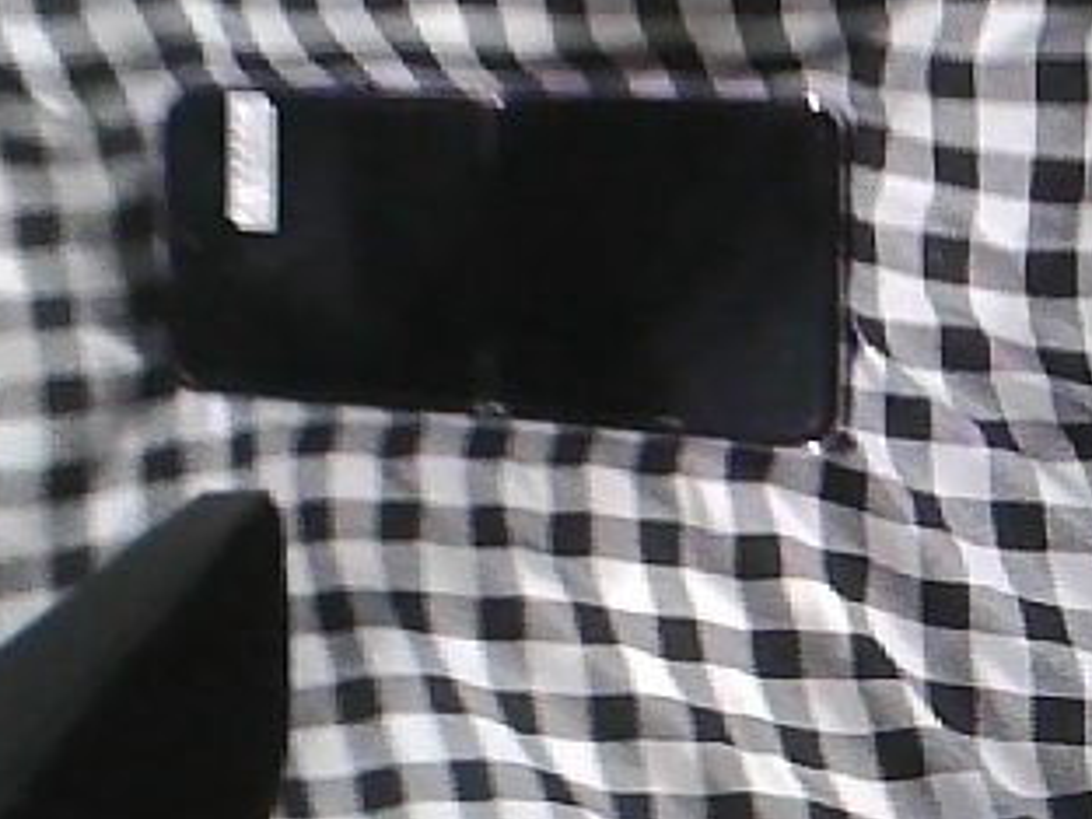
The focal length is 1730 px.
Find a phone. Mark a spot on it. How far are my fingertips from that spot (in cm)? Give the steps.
Where the fingertips would meet: at (807, 621), depth ≈ 12.0 cm
Phone: at (505, 253), depth ≈ 38.7 cm
Forward = object depth - fingertip depth = 38.7 - 12.0 = 26.7 cm
Right of the fingertips ≈ -6.7 cm
Down from the fingertips ≈ -1.6 cm
Total distance = √(forward² + right² + down²) = √(26.7² + (-6.7)² + (-1.6)²) = 27.6 cm
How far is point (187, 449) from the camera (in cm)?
40.8
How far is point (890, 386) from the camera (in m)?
0.364
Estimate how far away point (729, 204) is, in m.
0.369
